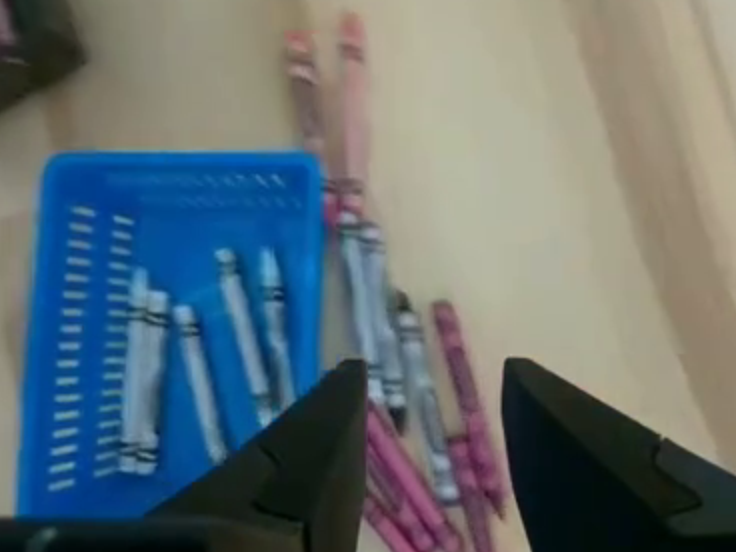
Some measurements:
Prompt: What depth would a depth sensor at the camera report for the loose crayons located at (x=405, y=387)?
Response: 0.277 m

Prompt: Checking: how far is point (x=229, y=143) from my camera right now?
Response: 0.303 m

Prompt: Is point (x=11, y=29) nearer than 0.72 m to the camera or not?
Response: yes

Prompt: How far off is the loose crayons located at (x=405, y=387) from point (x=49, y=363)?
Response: 0.143 m

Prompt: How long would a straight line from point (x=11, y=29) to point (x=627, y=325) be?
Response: 0.322 m

